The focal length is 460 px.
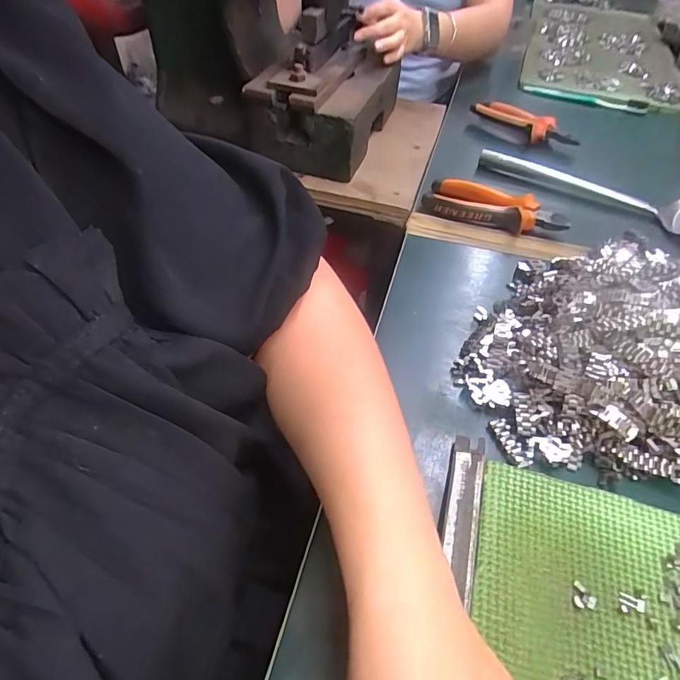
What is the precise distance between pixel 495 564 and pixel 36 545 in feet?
0.769

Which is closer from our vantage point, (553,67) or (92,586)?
(92,586)

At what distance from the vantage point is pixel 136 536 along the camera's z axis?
0.171m

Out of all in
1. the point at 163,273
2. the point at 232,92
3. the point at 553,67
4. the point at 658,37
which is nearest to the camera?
the point at 163,273

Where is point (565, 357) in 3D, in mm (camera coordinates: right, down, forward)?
(159, 12, 324)

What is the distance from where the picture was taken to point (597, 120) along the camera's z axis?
79.2 centimetres

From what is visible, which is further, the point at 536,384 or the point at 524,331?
the point at 524,331

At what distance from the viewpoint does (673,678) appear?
0.780 ft

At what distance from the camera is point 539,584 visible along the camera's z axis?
0.264 m

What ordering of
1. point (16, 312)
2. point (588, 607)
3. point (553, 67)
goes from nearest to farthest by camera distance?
point (16, 312), point (588, 607), point (553, 67)

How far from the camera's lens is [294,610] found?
9.68 inches

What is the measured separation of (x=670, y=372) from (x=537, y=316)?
0.102m

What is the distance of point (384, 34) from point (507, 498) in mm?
654

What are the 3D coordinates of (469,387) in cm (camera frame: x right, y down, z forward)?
(9.9, 3.6, 35.5)

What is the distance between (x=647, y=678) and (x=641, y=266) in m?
0.340

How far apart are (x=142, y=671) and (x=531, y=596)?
0.205m

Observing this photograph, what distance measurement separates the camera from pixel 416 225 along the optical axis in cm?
50.5

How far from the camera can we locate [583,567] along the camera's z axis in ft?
0.888

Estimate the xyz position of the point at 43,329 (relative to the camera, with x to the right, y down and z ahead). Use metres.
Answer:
(-0.103, -0.004, 0.160)

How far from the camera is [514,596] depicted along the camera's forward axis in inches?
10.20

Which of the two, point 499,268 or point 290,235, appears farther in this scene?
point 499,268

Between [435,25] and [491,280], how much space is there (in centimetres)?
56.5

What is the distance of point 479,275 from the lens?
17.63 inches
